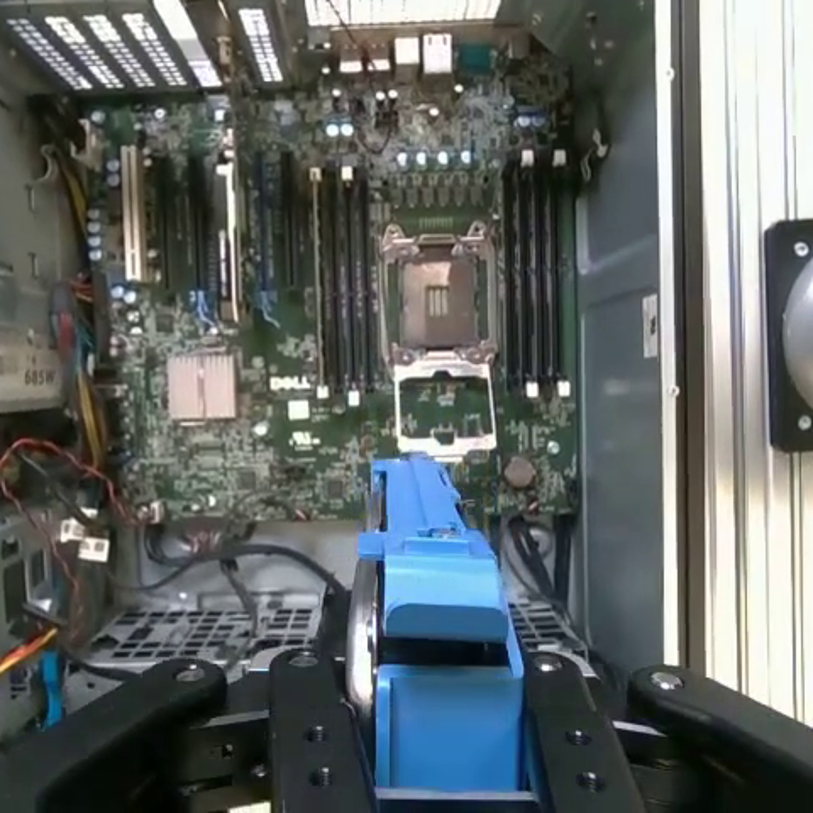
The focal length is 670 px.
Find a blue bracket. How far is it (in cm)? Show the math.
Pixel: (447, 720)
Opposite edges: (382, 628), (510, 620)
Apparent span = √((510 − 382)² + (628 − 620)²) = 128 px
Real span ≈ 2.0 cm
Distance = focal length × real span / apparent span = 670 × 2.0 / 128 = 10.5 cm
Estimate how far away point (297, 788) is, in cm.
7.9
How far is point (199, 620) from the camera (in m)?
0.447
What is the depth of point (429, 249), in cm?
44.2
